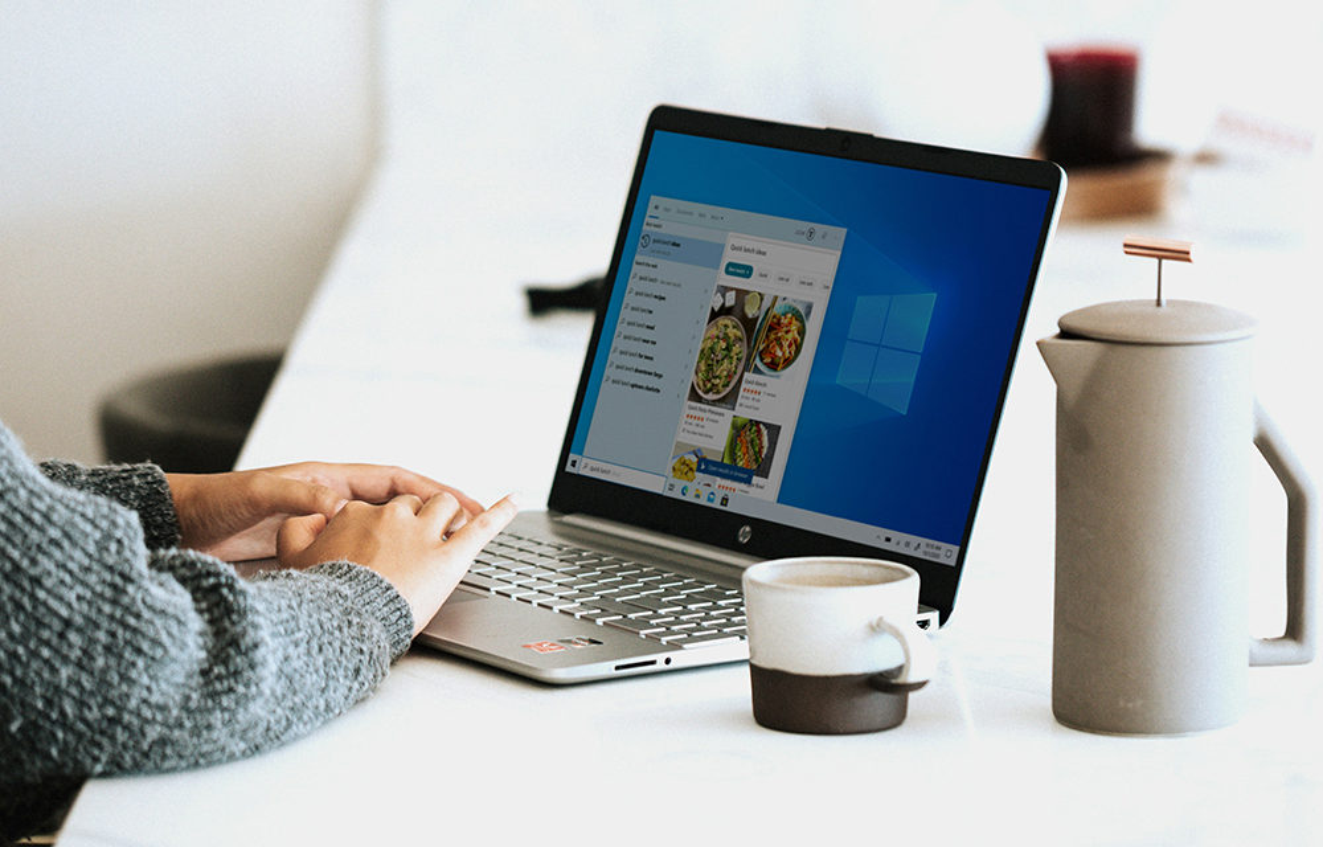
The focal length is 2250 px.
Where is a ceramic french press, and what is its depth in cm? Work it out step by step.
Pixel: (1166, 515)
Opposite edges: (1158, 241), (1170, 733)
Apparent span = √((1170 - 1158)² + (733 - 241)²) = 492 px
Real span ≈ 23.7 cm
Distance = focal length × real span / apparent span = 2250 × 23.7 / 492 = 108.4 cm
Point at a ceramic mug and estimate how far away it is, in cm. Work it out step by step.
Pixel: (834, 643)
Opposite edges: (745, 598), (920, 687)
Apparent span = √((920 - 745)² + (687 - 598)²) = 196 px
Real span ≈ 9.6 cm
Distance = focal length × real span / apparent span = 2250 × 9.6 / 196 = 110.2 cm
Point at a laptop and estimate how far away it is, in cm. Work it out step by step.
Pixel: (768, 392)
Opposite edges: (519, 672), (979, 154)
Apparent span = √((979 - 519)² + (672 - 154)²) = 693 px
Real span ≈ 42.0 cm
Distance = focal length × real span / apparent span = 2250 × 42.0 / 693 = 136.4 cm
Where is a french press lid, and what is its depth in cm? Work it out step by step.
Pixel: (1158, 310)
Opposite edges: (1063, 315), (1256, 320)
Apparent span = √((1256 - 1063)² + (320 - 315)²) = 193 px
Real span ≈ 9.3 cm
Distance = focal length × real span / apparent span = 2250 × 9.3 / 193 = 108.4 cm
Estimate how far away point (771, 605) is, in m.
1.11
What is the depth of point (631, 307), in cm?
147.2
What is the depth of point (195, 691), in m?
1.06
